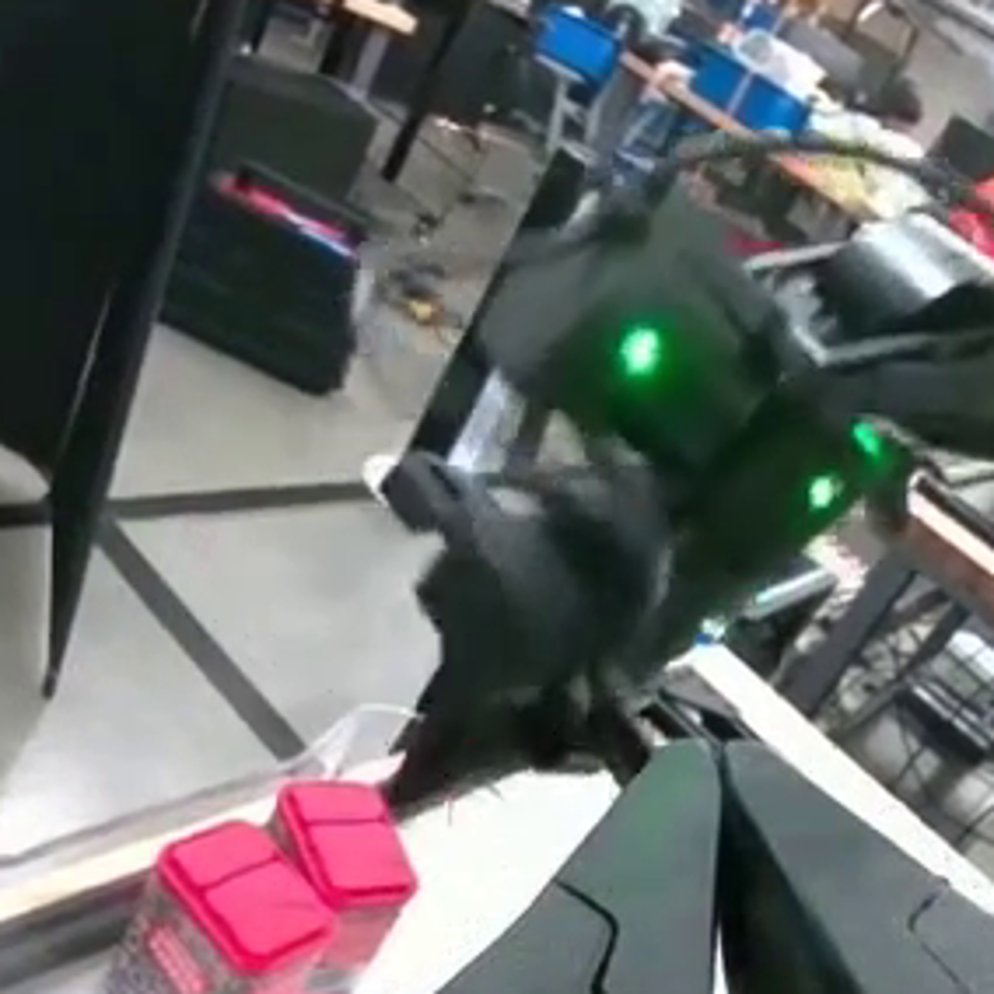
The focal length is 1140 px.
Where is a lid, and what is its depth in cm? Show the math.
Position in the image: (358, 873)
Opposite edges: (303, 868), (408, 861)
Span in pixels = √((408 - 303)² + (868 - 861)²) = 105 px
Physical span ≈ 4.5 cm
Distance = focal length · physical span / span in pixels = 1140 · 4.5 / 105 = 48.9 cm
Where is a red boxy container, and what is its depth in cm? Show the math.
Position in the image: (236, 922)
Opposite edges: (143, 901), (311, 973)
Span in pixels = √((311 - 143)² + (973 - 901)²) = 183 px
Physical span ≈ 7.3 cm
Distance = focal length · physical span / span in pixels = 1140 · 7.3 / 183 = 45.5 cm
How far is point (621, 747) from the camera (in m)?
0.395
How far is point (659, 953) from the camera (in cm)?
6.5
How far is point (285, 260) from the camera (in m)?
3.126
